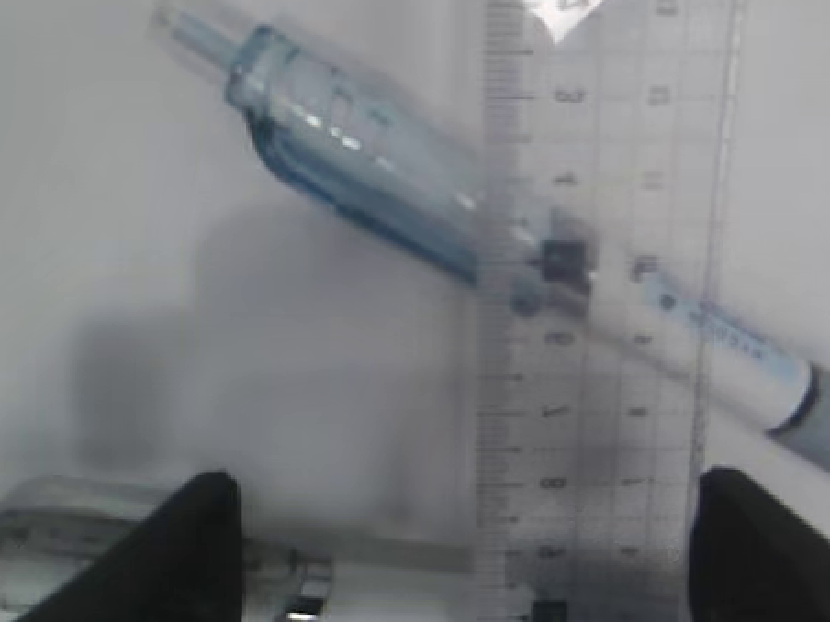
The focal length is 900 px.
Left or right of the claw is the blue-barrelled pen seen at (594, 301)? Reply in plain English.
To grasp the blue-barrelled pen seen at (594, 301), the jaws have to slide right.

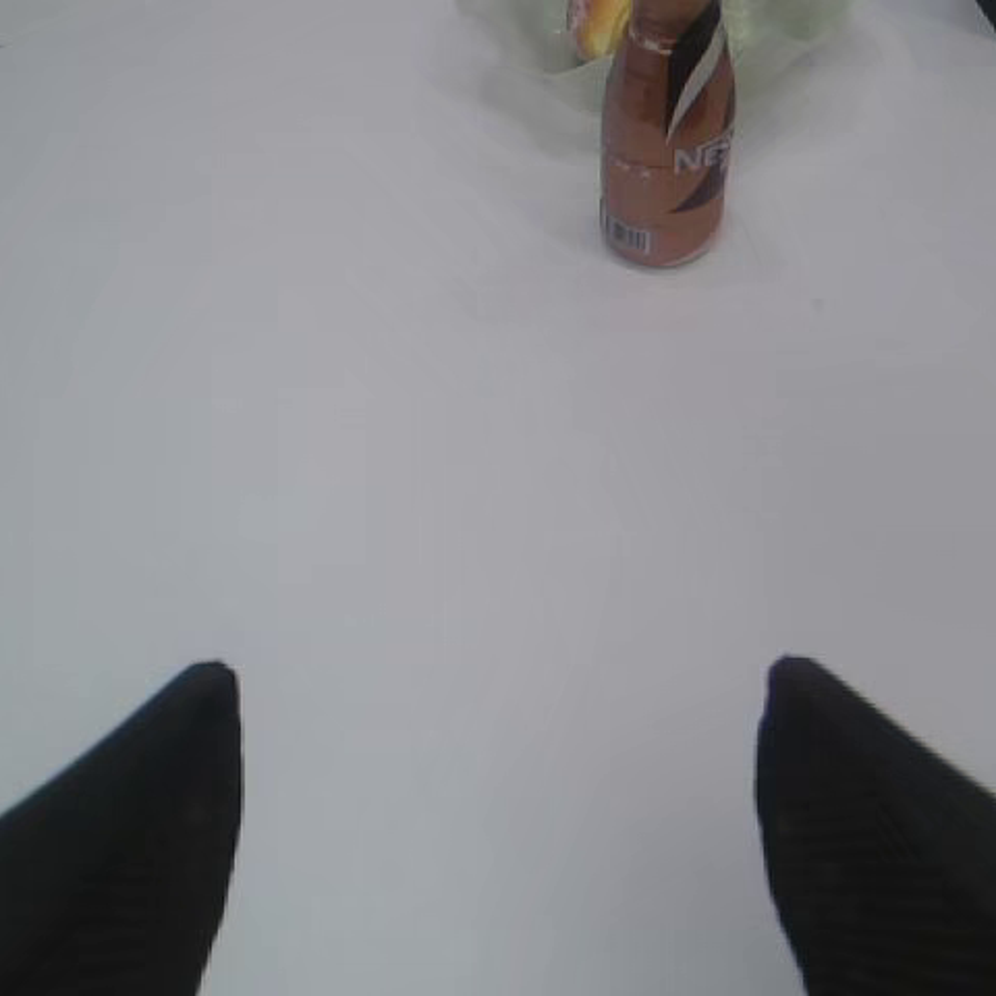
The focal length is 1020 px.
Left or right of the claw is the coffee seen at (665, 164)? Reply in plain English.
To grasp the coffee seen at (665, 164), the jaws have to slide right.

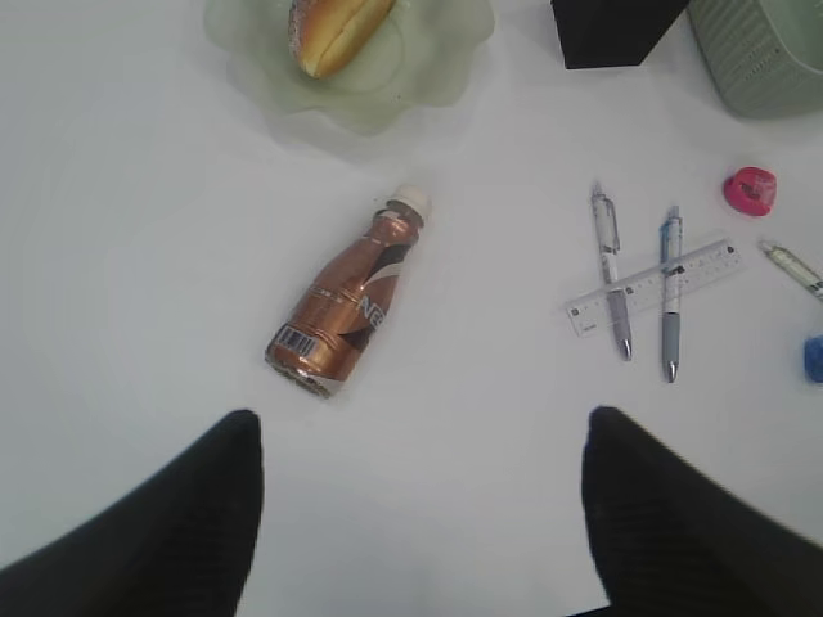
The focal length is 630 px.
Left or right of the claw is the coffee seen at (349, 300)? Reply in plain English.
To grasp the coffee seen at (349, 300), the jaws have to slide left.

